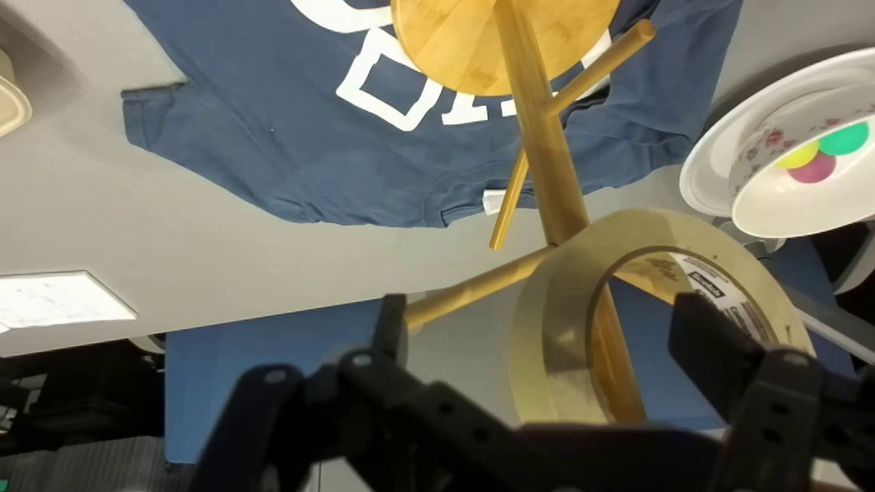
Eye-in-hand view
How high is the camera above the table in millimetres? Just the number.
348
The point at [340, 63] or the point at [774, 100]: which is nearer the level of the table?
point at [340, 63]
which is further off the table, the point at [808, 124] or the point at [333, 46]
point at [808, 124]
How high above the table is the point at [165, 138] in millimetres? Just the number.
16
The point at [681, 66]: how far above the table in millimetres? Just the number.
27
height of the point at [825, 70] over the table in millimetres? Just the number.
34
